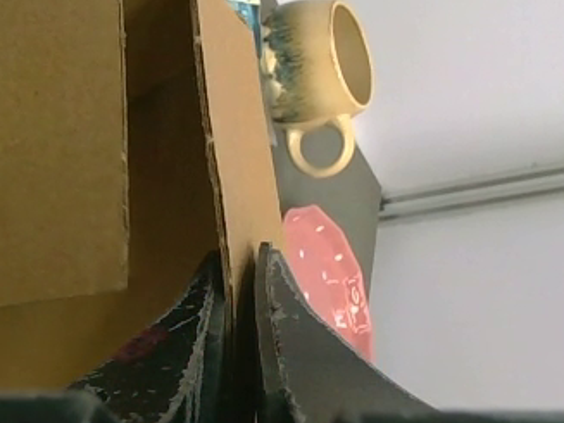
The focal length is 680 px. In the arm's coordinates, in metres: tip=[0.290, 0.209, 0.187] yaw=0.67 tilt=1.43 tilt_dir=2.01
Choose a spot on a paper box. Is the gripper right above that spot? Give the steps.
Paper box: pixel (35, 149)
Spot straight below the gripper: (3, 303)
Offset right in the image ~ -0.051 m, after correcting for the viewing angle (in raw pixels, the point is right of the landing spot)
Offset up in the image ~ 0.008 m
Image right, in the arm's axes = (cos(yaw), sin(yaw)) = (cos(0.67), sin(0.67)) = (0.784, 0.621)
Image up, in the arm's axes = (-sin(yaw), cos(yaw)) = (-0.621, 0.784)
Move = offset right * image right + offset up * image up = -0.051 * (0.784, 0.621) + 0.008 * (-0.621, 0.784) = (-0.045, -0.025) m
Target = tip + move = (0.290, 0.209) + (-0.045, -0.025) = (0.245, 0.184) m
Length of the move = sqrt((-0.045)**2 + (-0.025)**2) = 0.051 m
Lined up (within 0.02 m)? 0.051 >= 0.02, so no
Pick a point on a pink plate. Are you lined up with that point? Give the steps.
Pink plate: pixel (318, 249)
Spot straight below the gripper: (3, 303)
Offset right in the image ~ 0.377 m
Offset up in the image ~ 0.134 m
Image right, in the arm's axes = (cos(yaw), sin(yaw)) = (cos(0.67), sin(0.67)) = (0.784, 0.621)
Image up, in the arm's axes = (-sin(yaw), cos(yaw)) = (-0.621, 0.784)
Move = offset right * image right + offset up * image up = 0.377 * (0.784, 0.621) + 0.134 * (-0.621, 0.784) = (0.212, 0.339) m
Target = tip + move = (0.290, 0.209) + (0.212, 0.339) = (0.502, 0.548) m
Length of the move = sqrt(0.212**2 + 0.339**2) = 0.400 m
Lined up (within 0.02 m)? 0.400 >= 0.02, so no
